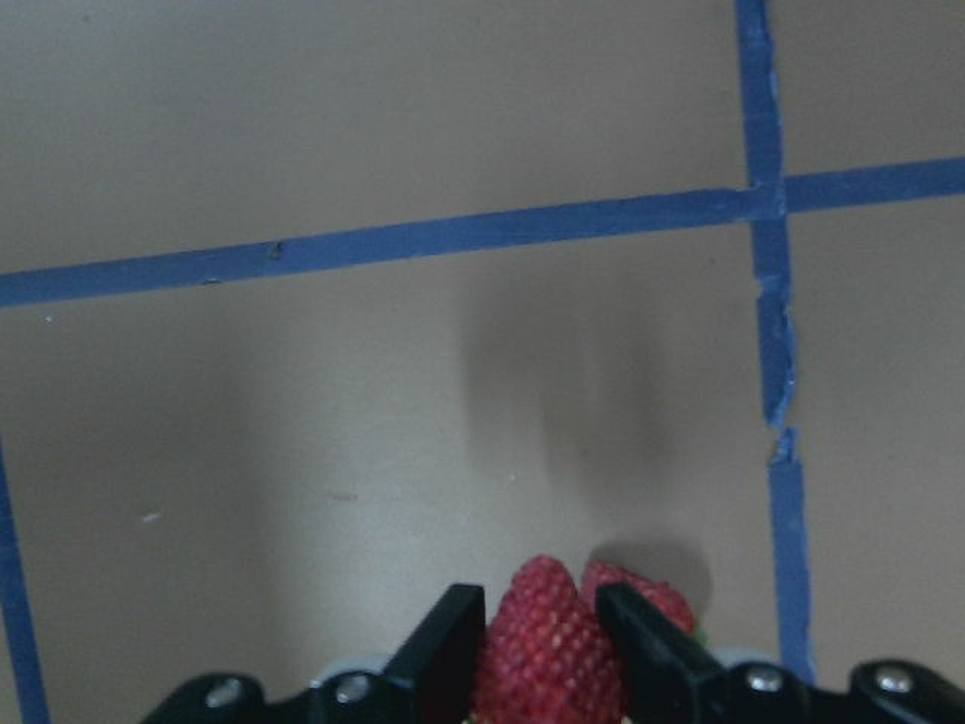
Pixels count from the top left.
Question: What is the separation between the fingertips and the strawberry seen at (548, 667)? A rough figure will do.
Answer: 0.03 m.

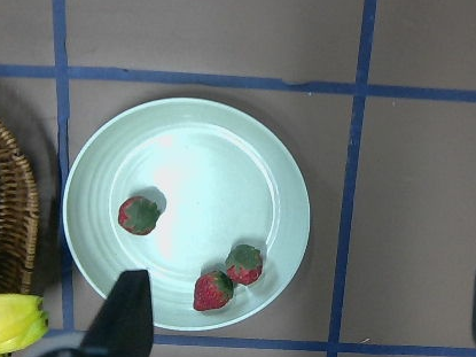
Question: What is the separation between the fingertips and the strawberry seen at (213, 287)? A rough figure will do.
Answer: 0.30 m.

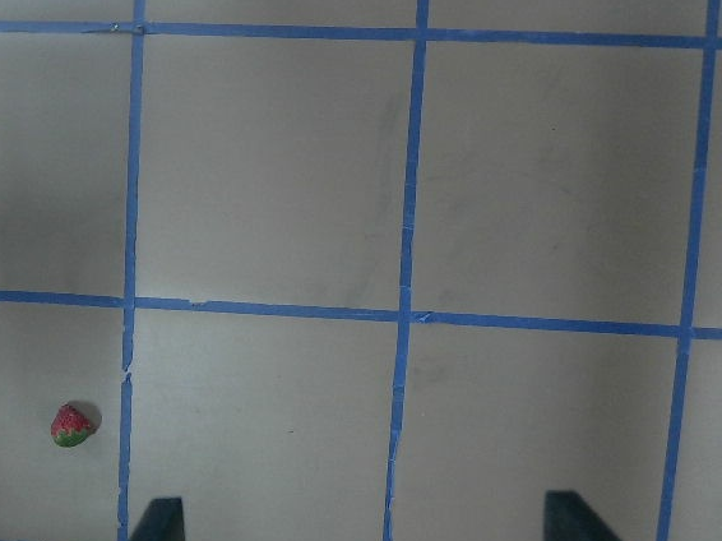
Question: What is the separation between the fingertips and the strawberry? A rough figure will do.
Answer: 0.43 m.

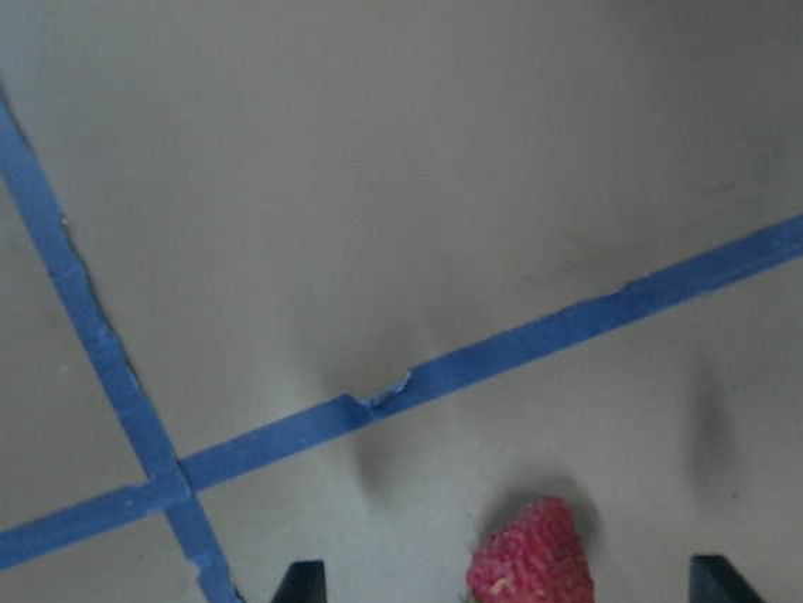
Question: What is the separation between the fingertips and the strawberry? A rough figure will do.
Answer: 0.01 m.

